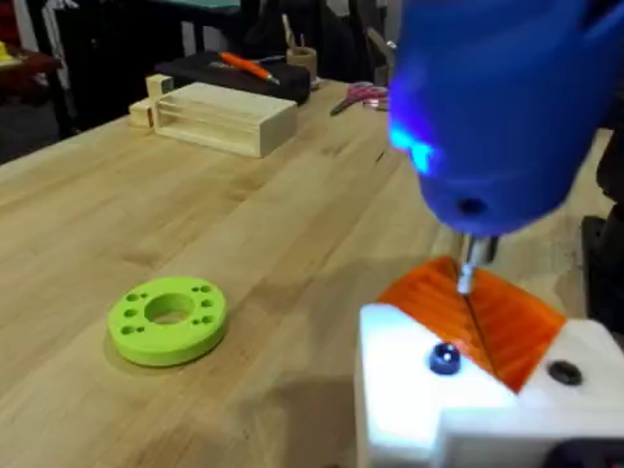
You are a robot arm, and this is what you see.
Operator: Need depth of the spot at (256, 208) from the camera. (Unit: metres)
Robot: 0.558
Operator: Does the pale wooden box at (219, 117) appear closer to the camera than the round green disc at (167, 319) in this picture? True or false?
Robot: false
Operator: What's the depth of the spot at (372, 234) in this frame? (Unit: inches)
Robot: 20.4
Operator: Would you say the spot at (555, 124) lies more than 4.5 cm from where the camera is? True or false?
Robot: true
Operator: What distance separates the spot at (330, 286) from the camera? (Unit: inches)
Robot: 17.4
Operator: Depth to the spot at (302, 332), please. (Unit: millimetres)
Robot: 390
